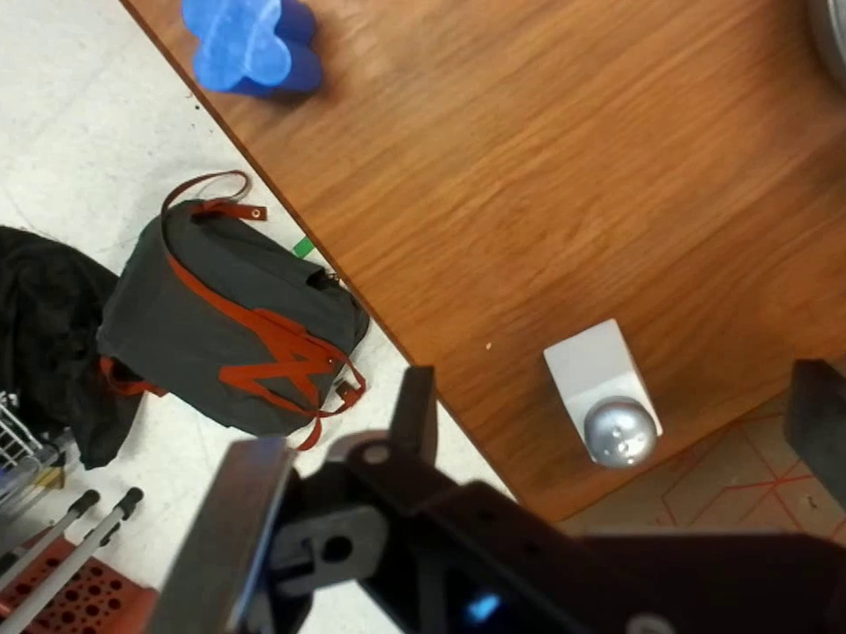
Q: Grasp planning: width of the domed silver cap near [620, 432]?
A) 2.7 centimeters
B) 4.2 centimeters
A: A
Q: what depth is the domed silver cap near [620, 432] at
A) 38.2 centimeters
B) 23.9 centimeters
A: B
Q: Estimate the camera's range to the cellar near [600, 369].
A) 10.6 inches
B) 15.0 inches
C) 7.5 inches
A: A
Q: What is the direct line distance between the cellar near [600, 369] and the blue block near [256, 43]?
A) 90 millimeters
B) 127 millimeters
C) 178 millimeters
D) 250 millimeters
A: C
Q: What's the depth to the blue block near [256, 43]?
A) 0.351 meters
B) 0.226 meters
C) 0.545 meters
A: B
